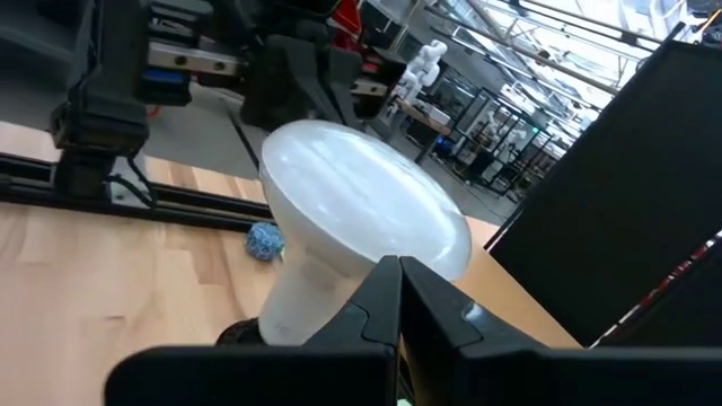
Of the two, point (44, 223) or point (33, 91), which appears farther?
point (33, 91)

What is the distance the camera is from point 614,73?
4.494 meters

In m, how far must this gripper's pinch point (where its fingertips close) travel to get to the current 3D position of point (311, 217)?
0.035

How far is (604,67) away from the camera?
458.7cm

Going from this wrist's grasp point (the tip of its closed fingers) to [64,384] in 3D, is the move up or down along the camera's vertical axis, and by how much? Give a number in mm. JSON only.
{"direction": "down", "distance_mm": 135}

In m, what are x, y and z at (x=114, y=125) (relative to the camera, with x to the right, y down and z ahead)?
(-0.289, -0.091, 0.419)

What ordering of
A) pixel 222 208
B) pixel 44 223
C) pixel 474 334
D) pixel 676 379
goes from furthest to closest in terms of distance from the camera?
pixel 222 208
pixel 44 223
pixel 474 334
pixel 676 379

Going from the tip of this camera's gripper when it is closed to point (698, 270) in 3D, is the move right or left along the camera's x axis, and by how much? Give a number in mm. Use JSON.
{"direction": "right", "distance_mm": 860}

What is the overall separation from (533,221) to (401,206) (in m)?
1.254

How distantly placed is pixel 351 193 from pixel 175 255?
0.443m

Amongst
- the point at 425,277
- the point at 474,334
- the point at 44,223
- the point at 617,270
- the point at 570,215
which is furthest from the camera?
the point at 570,215

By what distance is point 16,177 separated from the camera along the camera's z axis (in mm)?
437

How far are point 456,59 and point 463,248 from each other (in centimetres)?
579.4

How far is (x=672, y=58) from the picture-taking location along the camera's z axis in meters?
1.095

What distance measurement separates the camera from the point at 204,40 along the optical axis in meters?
0.191

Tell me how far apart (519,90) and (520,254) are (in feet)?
15.358

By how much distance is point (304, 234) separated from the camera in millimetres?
128

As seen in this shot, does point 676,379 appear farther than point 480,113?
No

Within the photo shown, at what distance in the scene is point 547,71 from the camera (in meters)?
5.027

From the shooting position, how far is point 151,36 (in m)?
0.168

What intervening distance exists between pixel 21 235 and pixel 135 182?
15.2 centimetres

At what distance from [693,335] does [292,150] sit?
47.57 inches

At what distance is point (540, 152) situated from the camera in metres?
5.180

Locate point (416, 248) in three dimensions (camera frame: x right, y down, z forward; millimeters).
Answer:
(19, 16, 132)

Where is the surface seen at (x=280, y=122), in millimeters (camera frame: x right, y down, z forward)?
(-50, -49, 219)

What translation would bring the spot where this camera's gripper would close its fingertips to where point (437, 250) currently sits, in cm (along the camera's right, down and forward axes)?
(1.7, -0.1, 2.6)

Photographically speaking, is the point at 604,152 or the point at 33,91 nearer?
the point at 604,152
